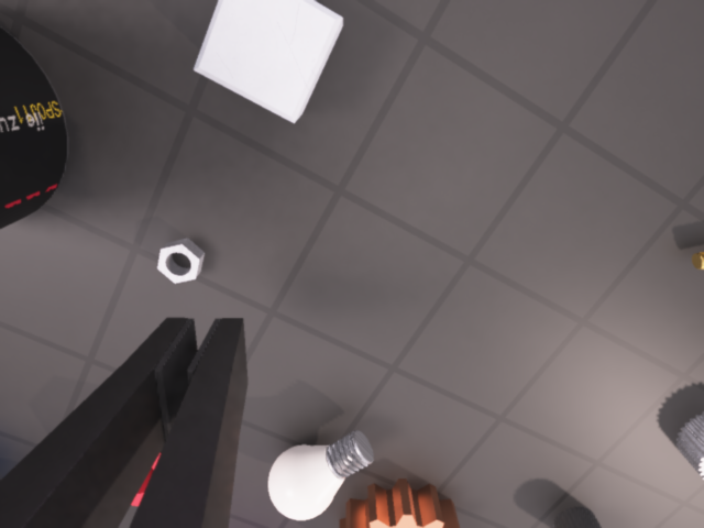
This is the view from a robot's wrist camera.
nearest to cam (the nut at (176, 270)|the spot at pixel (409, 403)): nut at (176, 270)
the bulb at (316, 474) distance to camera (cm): 18
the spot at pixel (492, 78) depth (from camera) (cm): 14
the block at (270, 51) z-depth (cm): 11
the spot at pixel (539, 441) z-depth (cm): 20
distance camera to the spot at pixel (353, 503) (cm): 21
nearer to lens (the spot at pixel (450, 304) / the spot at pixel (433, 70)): spot at pixel (433, 70)
